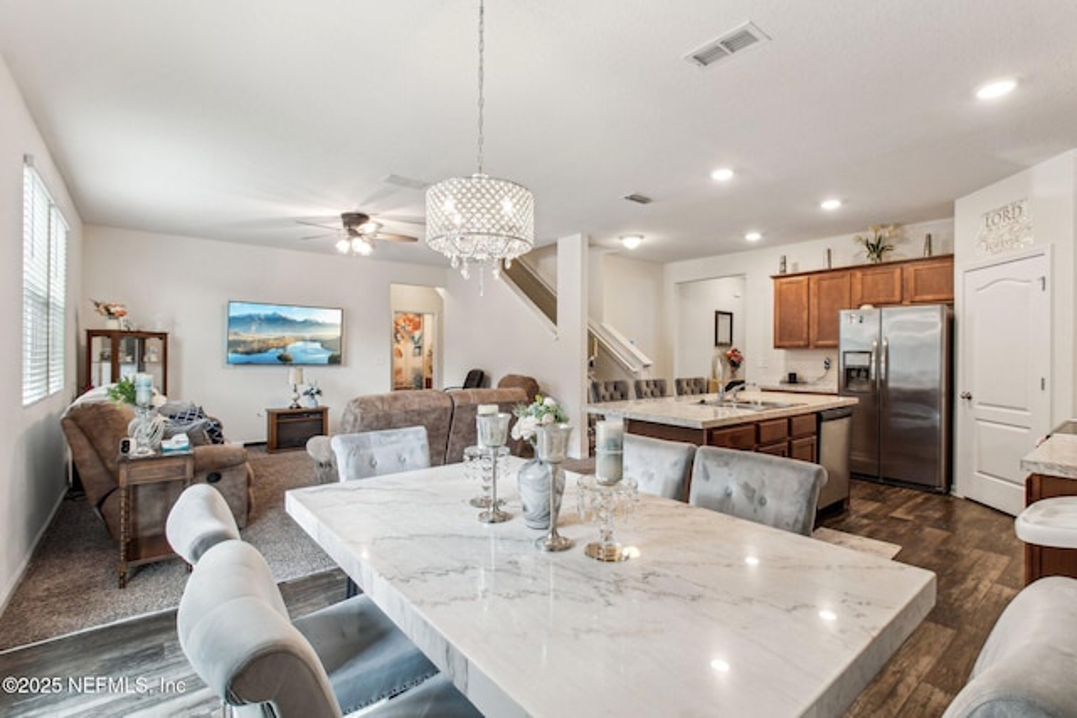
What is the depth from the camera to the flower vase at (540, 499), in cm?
152.0
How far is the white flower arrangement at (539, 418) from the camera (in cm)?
154.6
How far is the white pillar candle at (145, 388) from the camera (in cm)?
292.8
